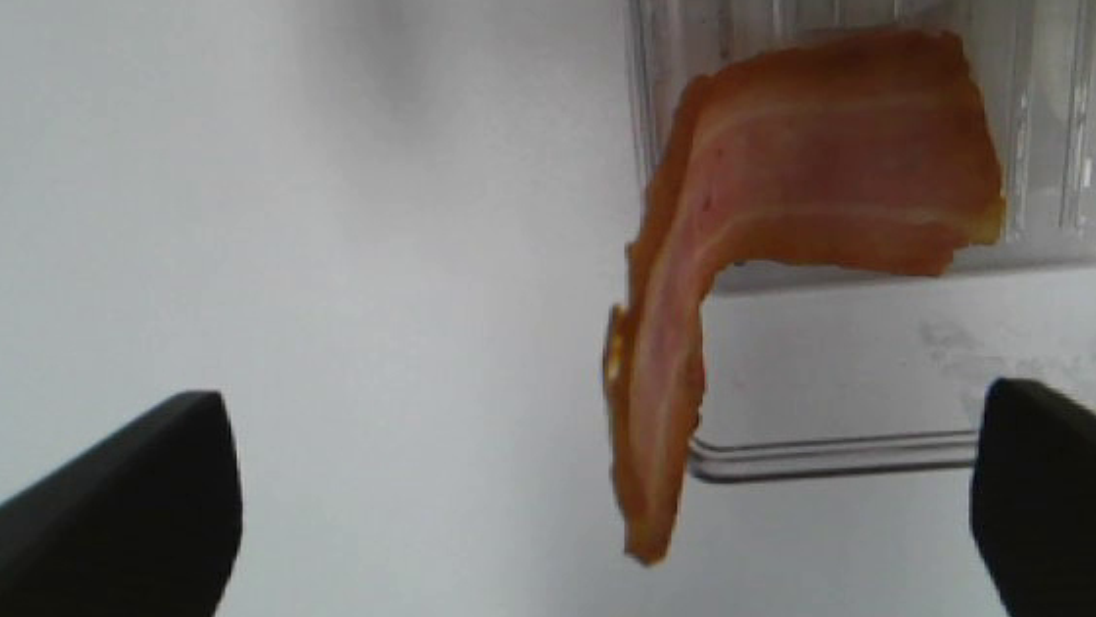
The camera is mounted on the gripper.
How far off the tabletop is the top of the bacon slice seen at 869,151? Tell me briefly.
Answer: Its top is 9.2 cm up.
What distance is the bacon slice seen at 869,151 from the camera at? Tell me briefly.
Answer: Looks like 18.7 cm.
